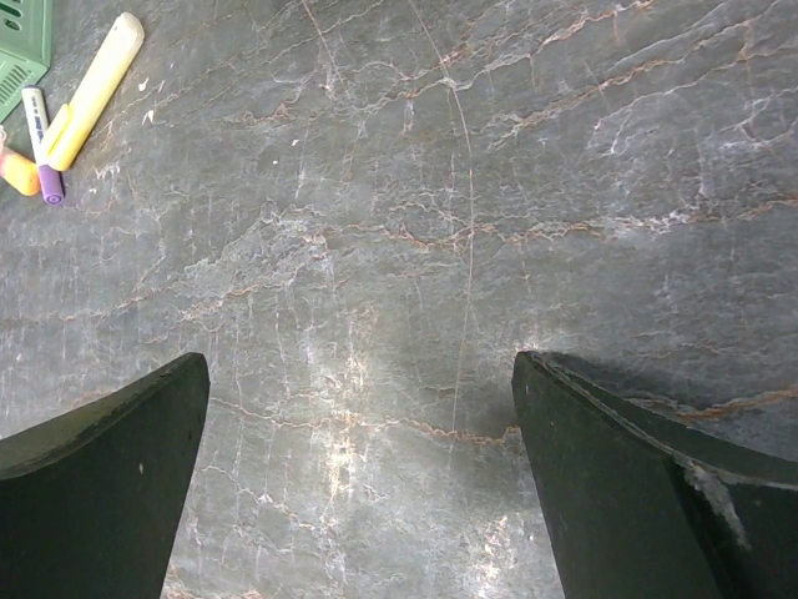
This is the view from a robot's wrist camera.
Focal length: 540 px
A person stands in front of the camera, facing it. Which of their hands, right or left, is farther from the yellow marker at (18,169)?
left

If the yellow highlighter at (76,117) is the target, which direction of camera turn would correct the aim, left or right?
left

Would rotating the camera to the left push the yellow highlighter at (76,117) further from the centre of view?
no

